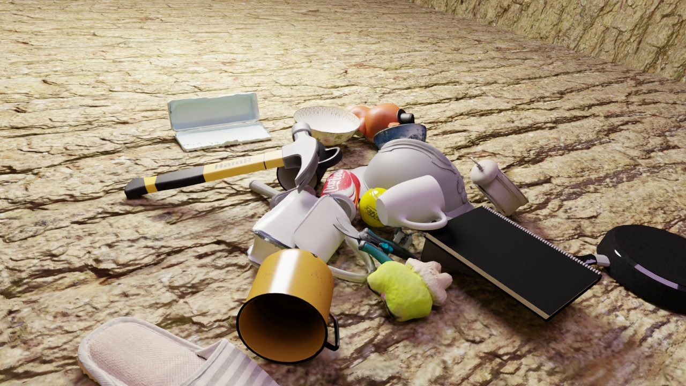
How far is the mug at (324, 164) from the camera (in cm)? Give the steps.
Opposite edges: (283, 188), (340, 149)
True span ≈ 12.7 cm
Span in pixels = √((340 - 283)² + (188 - 149)²) = 69 px
Focal length ≈ 490 px
Depth = focal length × true span / span in pixels = 490 × 12.7 / 69 = 90.2 cm
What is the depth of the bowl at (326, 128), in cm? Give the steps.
Opposite edges: (295, 121), (360, 121)
True span ≈ 14.1 cm
Span in pixels = 360 - 295 = 65 px
Depth = focal length × true span / span in pixels = 490 × 14.1 / 65 = 106.3 cm
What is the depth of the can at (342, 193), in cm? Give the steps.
Opposite edges: (324, 183), (357, 211)
True span ≈ 7.4 cm
Span in pixels = √((357 - 324)² + (211 - 183)²) = 43 px
Depth = focal length × true span / span in pixels = 490 × 7.4 / 43 = 84.3 cm
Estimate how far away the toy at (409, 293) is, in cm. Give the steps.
Opposite edges: (366, 281), (452, 281)
True span ≈ 11.7 cm
Span in pixels = 452 - 366 = 86 px
Depth = focal length × true span / span in pixels = 490 × 11.7 / 86 = 66.7 cm
